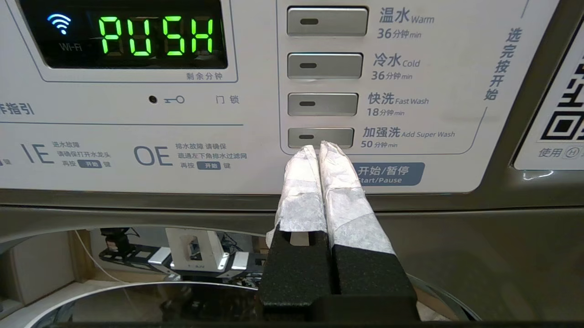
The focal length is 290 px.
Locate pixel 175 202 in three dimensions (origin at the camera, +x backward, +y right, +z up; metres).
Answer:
(-0.158, -0.063, -0.019)

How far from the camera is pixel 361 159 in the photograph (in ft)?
0.475

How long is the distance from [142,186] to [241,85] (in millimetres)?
77

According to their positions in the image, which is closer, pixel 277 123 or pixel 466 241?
pixel 277 123

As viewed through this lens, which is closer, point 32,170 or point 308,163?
point 308,163

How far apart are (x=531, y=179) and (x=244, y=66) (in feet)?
0.523

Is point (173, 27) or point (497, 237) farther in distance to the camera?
point (497, 237)

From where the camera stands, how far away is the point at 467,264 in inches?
7.36

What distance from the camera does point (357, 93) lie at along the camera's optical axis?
127mm

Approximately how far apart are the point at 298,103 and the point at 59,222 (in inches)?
6.09

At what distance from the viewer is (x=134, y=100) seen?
0.129 meters

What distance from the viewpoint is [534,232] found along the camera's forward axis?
0.177m

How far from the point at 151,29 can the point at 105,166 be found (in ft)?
0.243

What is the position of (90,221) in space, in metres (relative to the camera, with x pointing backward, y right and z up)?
(-0.169, -0.117, -0.032)

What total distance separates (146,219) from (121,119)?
0.061m

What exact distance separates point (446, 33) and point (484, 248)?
0.135 meters

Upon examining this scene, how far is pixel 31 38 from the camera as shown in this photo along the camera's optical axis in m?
0.116

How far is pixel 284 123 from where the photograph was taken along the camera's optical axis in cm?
13.4

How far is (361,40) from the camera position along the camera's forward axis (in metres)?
0.115

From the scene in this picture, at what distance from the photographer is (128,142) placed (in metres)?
0.140

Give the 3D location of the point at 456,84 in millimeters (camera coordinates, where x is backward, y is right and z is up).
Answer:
(-125, 68, 34)
